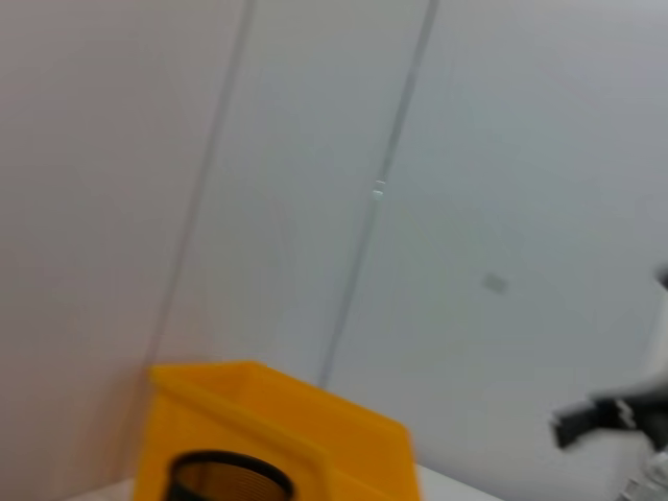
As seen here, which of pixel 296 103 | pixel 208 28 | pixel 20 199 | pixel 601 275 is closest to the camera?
pixel 20 199

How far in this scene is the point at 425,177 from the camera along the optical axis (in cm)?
89.9

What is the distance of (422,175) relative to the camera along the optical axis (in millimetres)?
900

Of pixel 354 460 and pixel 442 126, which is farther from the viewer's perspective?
pixel 442 126

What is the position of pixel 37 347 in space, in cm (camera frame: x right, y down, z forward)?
(-20.1, 6.5, 44.5)

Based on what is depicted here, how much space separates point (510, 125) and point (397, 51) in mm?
184

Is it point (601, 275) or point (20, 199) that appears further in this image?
point (601, 275)

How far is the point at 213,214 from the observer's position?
22.63 inches

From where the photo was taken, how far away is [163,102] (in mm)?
483

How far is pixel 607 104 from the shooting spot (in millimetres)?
819

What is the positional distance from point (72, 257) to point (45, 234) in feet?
0.10

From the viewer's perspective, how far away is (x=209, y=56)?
0.51 meters

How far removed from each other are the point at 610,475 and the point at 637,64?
1.693ft

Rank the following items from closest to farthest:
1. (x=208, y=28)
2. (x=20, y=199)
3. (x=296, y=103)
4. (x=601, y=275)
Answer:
(x=20, y=199) → (x=208, y=28) → (x=296, y=103) → (x=601, y=275)

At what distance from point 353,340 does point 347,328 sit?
20 mm

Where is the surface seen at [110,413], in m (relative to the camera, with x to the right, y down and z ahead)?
(-0.179, 0.133, 0.530)

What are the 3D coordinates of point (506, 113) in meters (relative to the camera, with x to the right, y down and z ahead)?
(0.243, -0.190, 0.864)

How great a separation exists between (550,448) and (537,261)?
0.24 metres

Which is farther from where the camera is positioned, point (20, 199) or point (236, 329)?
point (236, 329)

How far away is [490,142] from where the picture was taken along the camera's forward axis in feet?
2.85

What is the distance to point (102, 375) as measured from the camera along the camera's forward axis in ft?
1.67

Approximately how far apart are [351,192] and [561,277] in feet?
0.96

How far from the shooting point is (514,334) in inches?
33.12
